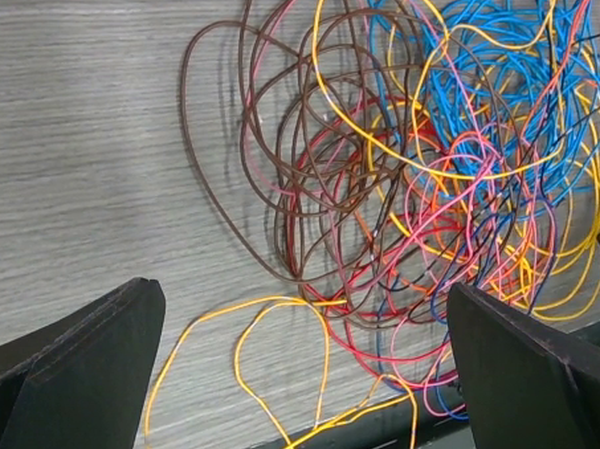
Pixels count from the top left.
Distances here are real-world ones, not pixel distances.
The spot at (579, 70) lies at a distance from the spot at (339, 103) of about 170mm.
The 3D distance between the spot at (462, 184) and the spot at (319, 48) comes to 114mm.
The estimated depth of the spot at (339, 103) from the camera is 264mm.
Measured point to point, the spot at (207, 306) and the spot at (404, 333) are 123mm apart.
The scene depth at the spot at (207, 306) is 256mm.
